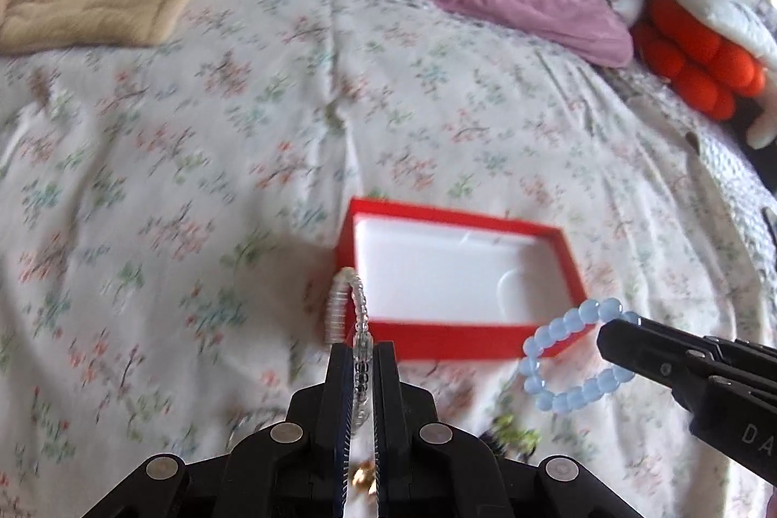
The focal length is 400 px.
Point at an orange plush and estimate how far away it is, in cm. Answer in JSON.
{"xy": [673, 37], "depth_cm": 64.1}
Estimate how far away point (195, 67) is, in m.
0.369
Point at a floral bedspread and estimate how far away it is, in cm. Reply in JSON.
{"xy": [137, 216], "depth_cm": 27.7}
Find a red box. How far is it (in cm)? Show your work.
Location: (429, 267)
Endpoints: (449, 359), (469, 213)
Span in the image = √((469 − 449)² + (359 − 213)²) = 147 px
Physical span ≈ 10.9 cm
Depth = focal length × physical span / span in the image = 400 × 10.9 / 147 = 29.7 cm
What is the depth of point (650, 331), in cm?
13.5
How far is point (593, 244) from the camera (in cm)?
38.5
